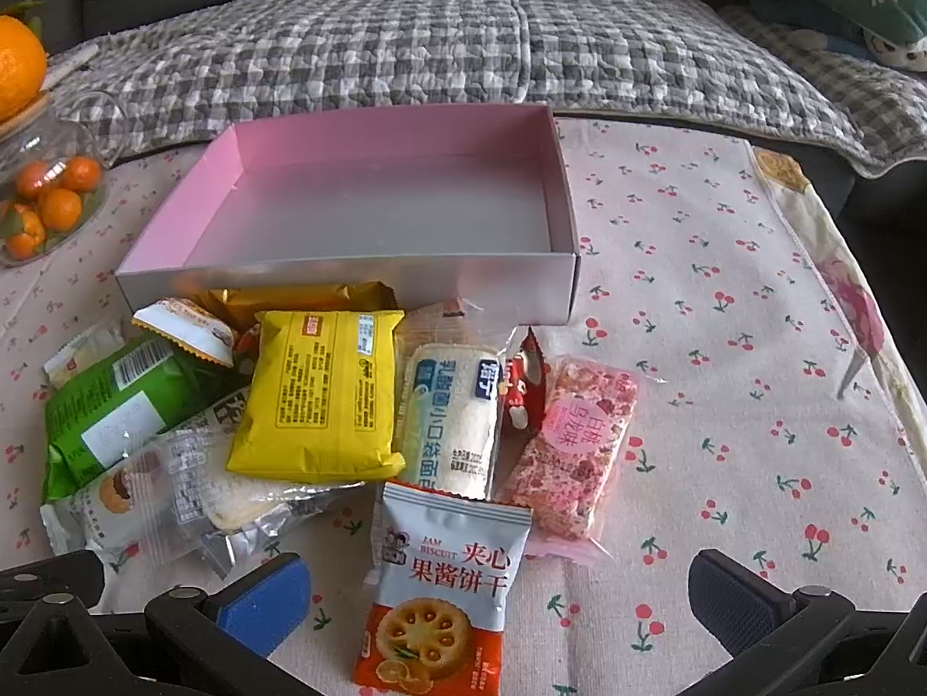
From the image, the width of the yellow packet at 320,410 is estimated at 54 millimeters.
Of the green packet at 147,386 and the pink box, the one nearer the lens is the green packet.
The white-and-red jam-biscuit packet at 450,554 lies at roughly 182 millimeters from the camera.
